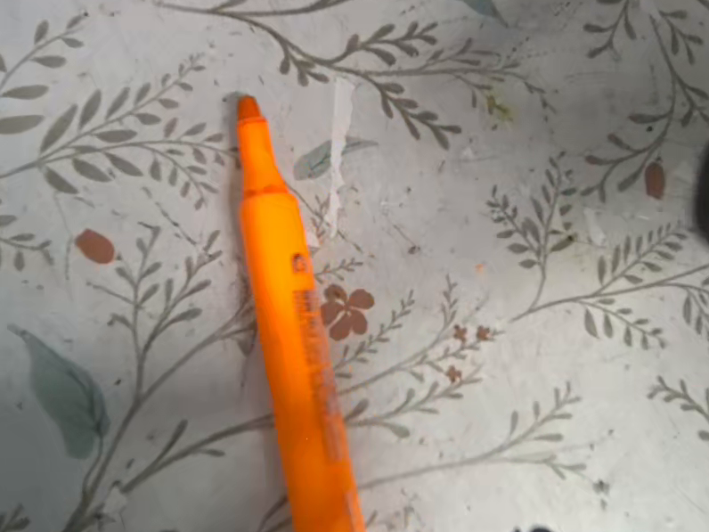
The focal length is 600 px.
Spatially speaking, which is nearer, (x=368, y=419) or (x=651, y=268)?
(x=368, y=419)

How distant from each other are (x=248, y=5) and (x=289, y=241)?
0.066 metres

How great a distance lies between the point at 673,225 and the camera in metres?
0.178

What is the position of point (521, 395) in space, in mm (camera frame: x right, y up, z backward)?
(44, -31, -161)

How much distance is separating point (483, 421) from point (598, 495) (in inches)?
1.41

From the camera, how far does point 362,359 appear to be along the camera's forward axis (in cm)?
15.4

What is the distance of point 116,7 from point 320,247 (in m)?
0.080

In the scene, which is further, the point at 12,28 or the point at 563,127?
the point at 563,127

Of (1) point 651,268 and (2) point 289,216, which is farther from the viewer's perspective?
(1) point 651,268

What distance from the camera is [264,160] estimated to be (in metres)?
0.148

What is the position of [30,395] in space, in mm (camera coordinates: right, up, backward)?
(-73, -27, -137)

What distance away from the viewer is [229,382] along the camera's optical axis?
14.6 cm

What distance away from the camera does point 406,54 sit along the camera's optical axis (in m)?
0.168

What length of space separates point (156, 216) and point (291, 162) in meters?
0.037

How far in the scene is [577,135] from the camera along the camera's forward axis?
176mm

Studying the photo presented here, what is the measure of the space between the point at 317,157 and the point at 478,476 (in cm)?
8.7

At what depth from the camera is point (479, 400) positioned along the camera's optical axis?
15.8 cm

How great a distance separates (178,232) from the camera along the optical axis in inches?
5.84

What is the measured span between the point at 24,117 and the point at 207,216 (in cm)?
5.0

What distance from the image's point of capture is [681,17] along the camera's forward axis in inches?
7.52

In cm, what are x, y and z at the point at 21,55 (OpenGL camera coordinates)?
(-8.3, 5.0, -14.6)
